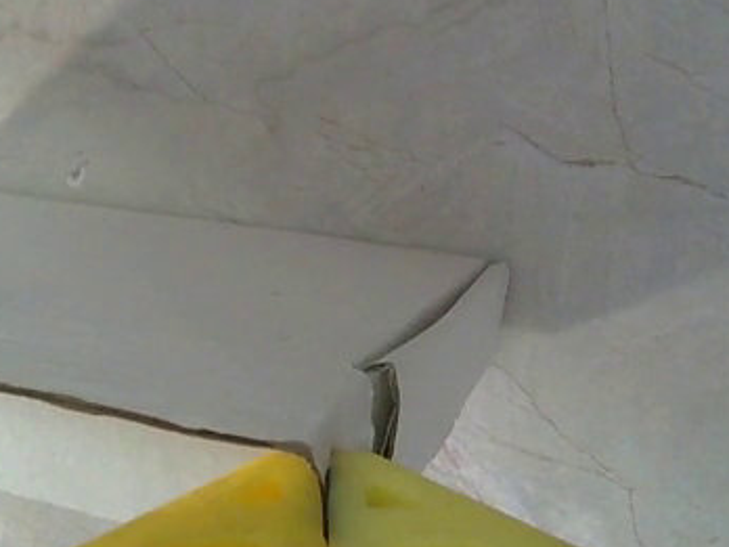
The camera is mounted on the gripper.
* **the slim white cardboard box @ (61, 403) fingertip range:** 1.3 inches
